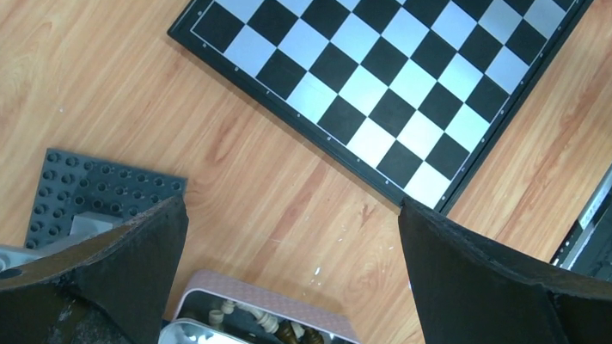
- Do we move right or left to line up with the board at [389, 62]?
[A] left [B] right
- [B] right
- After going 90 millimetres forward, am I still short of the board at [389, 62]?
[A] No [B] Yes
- [B] Yes
